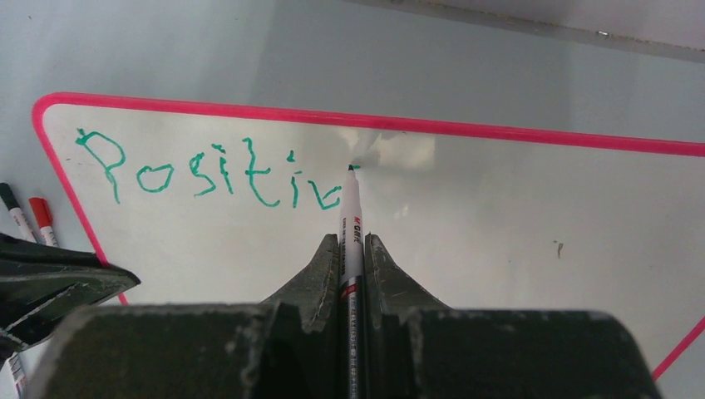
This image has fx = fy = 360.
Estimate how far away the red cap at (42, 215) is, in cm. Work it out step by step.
True size: about 3.8 cm
Opposite edges: (36, 197), (46, 226)
Size in the image = sqrt((46 - 36)^2 + (226 - 197)^2) = 31 px
Depth = focal length * true size / size in the image = 360 * 3.8 / 31 = 44.1 cm
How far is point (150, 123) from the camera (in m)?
0.195
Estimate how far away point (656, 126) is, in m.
0.418
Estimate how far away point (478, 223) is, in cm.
20.7
